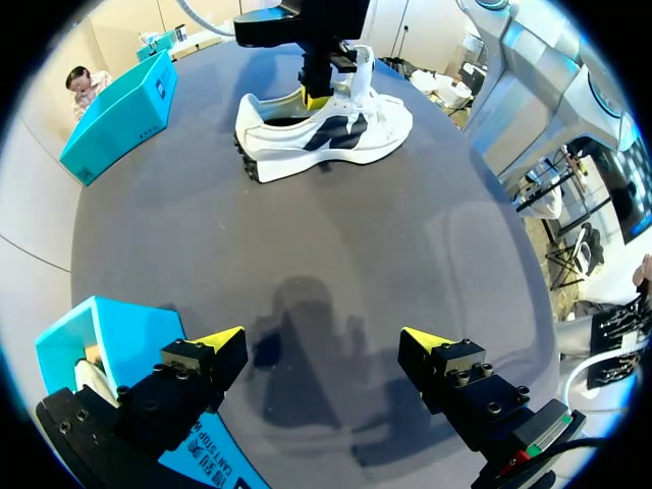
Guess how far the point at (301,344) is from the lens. 0.232 m
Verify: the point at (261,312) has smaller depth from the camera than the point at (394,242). yes
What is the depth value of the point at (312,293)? 0.252 m
